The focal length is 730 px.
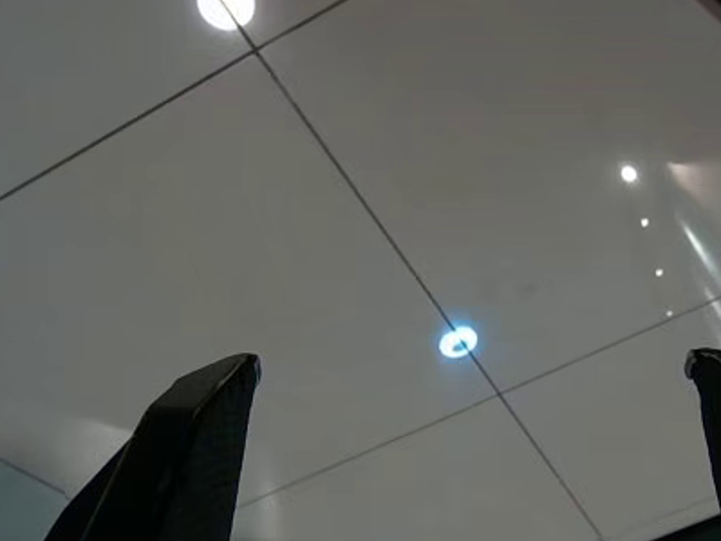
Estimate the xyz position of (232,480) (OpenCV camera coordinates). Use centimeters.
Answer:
(-1.7, 2.9, 10.1)

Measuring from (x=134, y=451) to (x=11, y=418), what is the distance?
101.0 centimetres

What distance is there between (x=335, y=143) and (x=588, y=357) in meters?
0.490

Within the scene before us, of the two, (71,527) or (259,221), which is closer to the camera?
(71,527)

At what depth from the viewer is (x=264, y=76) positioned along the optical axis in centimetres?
69.9

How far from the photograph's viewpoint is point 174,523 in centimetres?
7.7

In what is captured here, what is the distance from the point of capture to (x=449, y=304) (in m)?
0.915

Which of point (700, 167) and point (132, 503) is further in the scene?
point (700, 167)

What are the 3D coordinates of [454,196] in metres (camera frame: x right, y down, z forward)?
(0.106, -0.083, 0.810)

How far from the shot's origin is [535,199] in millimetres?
818

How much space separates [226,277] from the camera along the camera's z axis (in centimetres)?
85.8

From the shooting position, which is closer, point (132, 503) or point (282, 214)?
point (132, 503)

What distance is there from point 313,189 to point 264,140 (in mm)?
77

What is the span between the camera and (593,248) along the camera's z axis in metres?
0.869

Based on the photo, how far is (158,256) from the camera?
2.729 ft

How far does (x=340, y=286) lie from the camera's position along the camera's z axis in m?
0.878

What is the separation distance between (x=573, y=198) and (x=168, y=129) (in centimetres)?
44.5

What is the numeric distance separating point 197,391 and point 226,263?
30.02 inches

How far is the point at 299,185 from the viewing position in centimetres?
78.2

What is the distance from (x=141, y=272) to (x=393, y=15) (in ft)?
1.331

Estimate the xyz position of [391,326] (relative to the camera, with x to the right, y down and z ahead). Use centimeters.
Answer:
(4.1, 7.1, 93.2)
